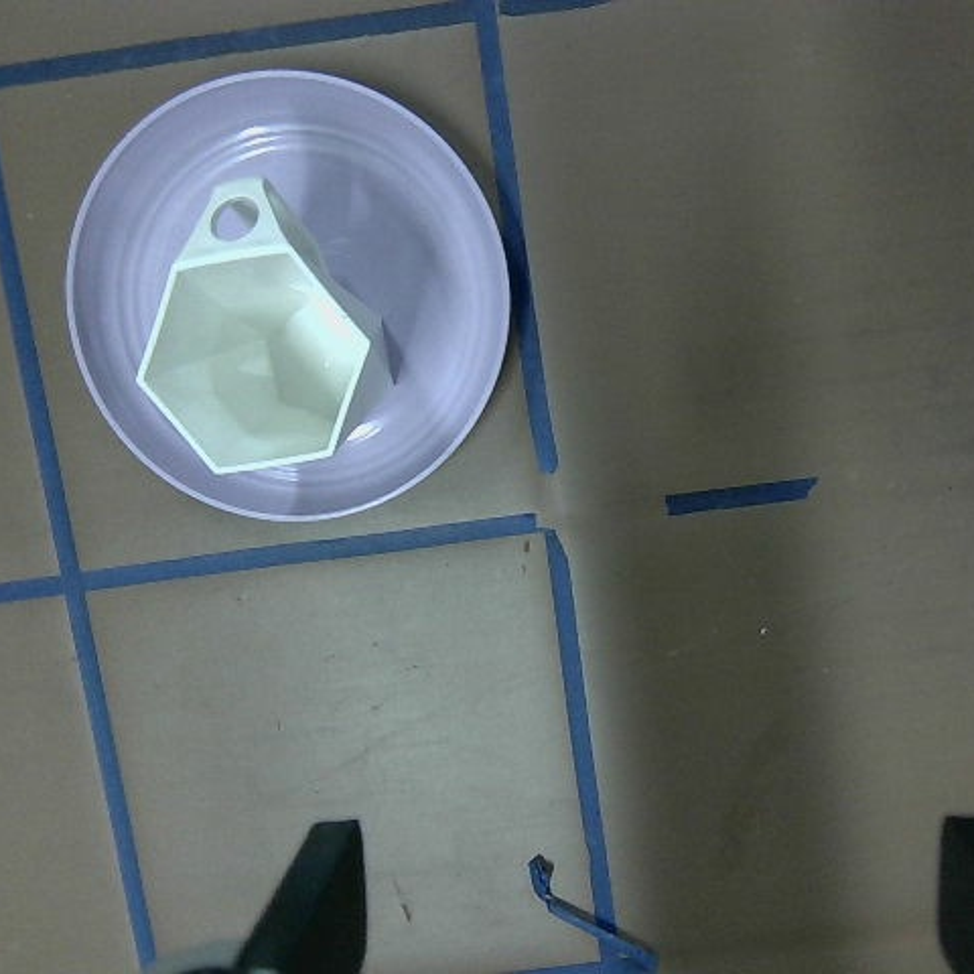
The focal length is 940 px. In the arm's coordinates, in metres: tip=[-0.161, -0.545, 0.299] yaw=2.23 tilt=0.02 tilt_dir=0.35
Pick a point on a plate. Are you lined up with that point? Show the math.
Plate: at (396, 212)
Where the gripper would land: (613, 530)
Gap right in the picture ≈ -0.099 m
Gap up in the picture ≈ 0.153 m
Picture right, in the arm's axes = (cos(yaw), sin(yaw)) = (cos(2.23), sin(2.23)) = (-0.612, 0.790)
Picture up, in the arm's axes = (-sin(yaw), cos(yaw)) = (-0.790, -0.612)
Move = gap right · picture right + gap up · picture up = -0.099 · (-0.612, 0.790) + 0.153 · (-0.790, -0.612) = (-0.060, -0.172) m
Target = tip + move = (-0.161, -0.545) + (-0.060, -0.172) = (-0.221, -0.717) m
Distance to move = √((-0.060)² + (-0.172)²) = 0.182 m
Lined up (within 0.02 m)? 0.182 ≥ 0.02, so no
